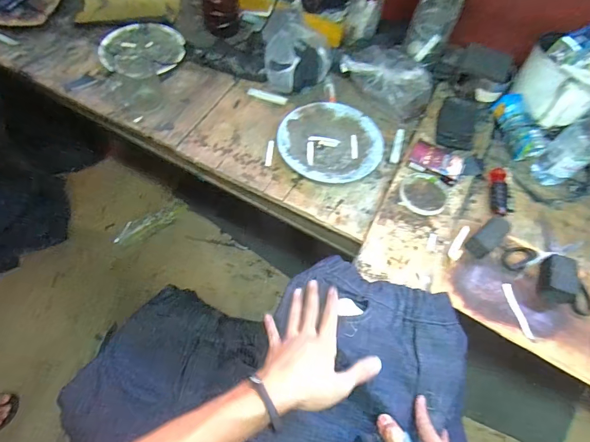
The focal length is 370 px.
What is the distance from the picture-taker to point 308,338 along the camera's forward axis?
17.84 inches

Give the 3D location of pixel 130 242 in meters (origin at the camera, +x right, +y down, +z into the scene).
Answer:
(-0.613, 0.082, 1.385)

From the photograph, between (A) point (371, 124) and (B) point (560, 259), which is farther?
(A) point (371, 124)

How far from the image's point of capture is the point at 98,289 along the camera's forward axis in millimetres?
1320

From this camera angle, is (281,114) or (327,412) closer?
(327,412)

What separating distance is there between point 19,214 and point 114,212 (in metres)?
0.316

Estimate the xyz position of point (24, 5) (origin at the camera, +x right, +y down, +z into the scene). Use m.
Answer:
(-0.560, -0.446, 0.769)

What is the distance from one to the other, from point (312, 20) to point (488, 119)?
43.2 cm

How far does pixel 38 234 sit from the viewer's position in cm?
136.4

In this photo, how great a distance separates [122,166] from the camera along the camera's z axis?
151.2 cm

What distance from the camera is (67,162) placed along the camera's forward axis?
144.8cm

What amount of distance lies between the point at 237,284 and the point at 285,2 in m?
0.925

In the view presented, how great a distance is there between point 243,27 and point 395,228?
0.591 meters

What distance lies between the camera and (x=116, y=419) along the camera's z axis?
0.800 m

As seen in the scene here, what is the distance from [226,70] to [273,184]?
0.951 ft

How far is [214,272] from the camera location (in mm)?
1374

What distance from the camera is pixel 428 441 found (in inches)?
16.95

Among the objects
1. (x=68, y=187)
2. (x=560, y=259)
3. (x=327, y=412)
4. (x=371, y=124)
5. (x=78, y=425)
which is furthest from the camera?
(x=68, y=187)

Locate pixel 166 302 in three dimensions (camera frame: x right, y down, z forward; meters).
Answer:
(-0.305, 0.195, 0.884)

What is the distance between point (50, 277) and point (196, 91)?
97.3 centimetres

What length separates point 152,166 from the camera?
1.541 metres

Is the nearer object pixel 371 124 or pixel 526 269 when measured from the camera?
pixel 526 269

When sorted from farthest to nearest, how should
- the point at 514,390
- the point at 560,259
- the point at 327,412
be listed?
the point at 514,390
the point at 560,259
the point at 327,412
